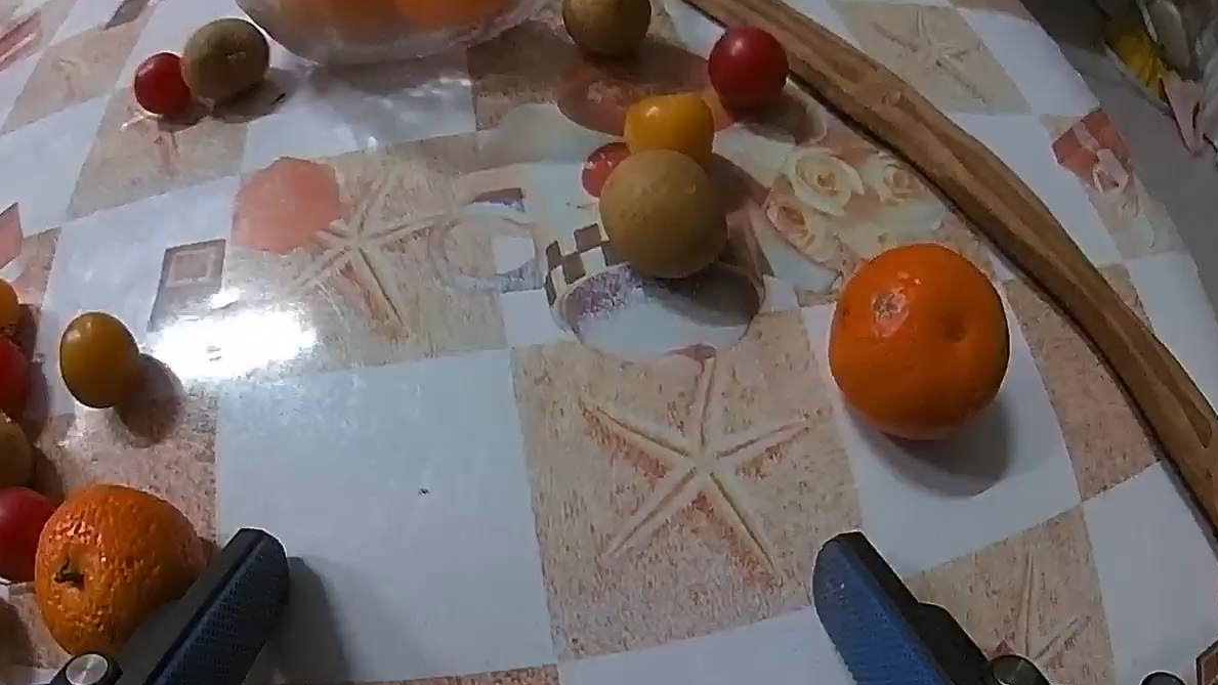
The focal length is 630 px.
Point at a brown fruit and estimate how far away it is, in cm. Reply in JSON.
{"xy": [663, 211], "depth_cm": 12.0}
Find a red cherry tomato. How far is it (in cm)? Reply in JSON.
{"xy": [748, 68], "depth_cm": 14.6}
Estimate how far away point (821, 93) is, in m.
0.161
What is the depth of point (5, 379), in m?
0.116
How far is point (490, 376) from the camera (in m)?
0.127
